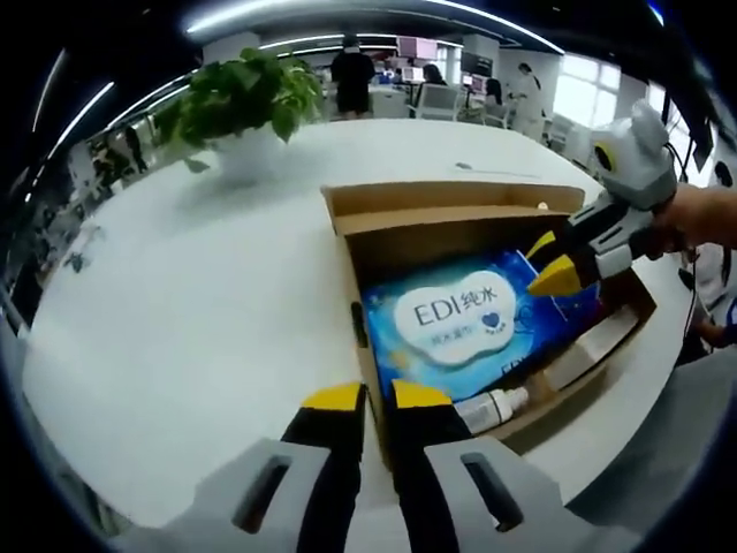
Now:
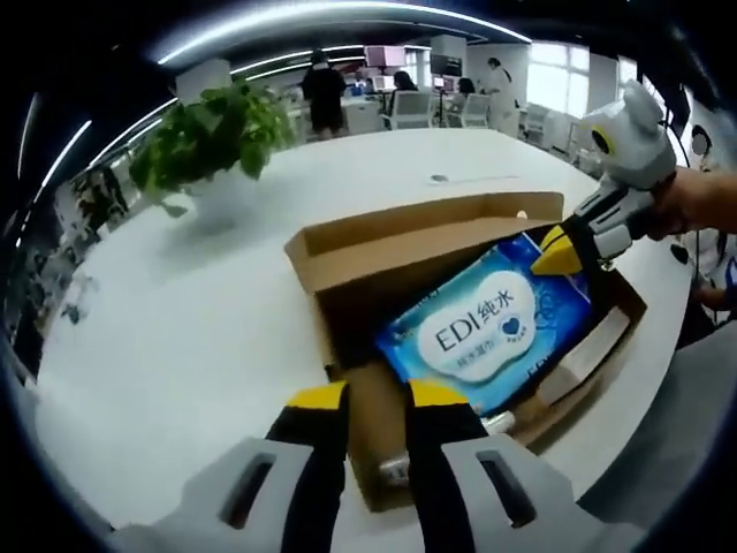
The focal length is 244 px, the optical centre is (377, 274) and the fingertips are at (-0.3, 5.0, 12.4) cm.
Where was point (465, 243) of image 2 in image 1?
[494, 214]
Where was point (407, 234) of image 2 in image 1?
[433, 207]
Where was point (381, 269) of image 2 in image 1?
[416, 221]
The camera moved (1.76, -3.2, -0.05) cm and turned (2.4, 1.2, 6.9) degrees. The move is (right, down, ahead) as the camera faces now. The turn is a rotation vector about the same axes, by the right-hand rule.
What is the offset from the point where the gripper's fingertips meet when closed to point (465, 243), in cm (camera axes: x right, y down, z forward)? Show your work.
Same point in image 1: (494, 214)
Lens distortion: too large to triangulate
Estimated depth: about 21.1 cm
Right of the camera: about 8.1 cm
Down from the camera: about -2.9 cm
From the fingertips = (right, down, depth) - fingertips = (8.1, -2.9, 21.1) - (-0.3, 5.0, 12.4) = (8.4, -7.9, 8.7) cm
If I closed now, would that point be between the fingertips? no
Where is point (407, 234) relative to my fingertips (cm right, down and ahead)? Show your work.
Same point in image 1: (433, 207)
Lens distortion: too large to triangulate
Estimated depth: about 33.1 cm
Right of the camera: about 4.1 cm
Down from the camera: about -5.6 cm
From the fingertips = (right, down, depth) - fingertips = (4.1, -5.6, 33.1) - (-0.3, 5.0, 12.4) = (4.4, -10.6, 20.7) cm
If I closed now, would that point be between the fingertips? no
